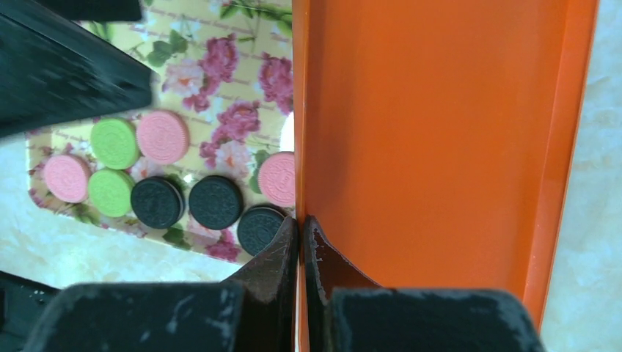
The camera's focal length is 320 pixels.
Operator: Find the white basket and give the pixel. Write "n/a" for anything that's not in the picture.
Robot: n/a
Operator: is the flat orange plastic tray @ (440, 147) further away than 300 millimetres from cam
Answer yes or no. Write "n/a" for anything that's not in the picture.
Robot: no
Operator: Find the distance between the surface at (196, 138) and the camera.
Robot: The image puts the surface at (196, 138) at a depth of 262 millimetres.
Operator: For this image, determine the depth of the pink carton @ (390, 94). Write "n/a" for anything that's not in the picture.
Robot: n/a
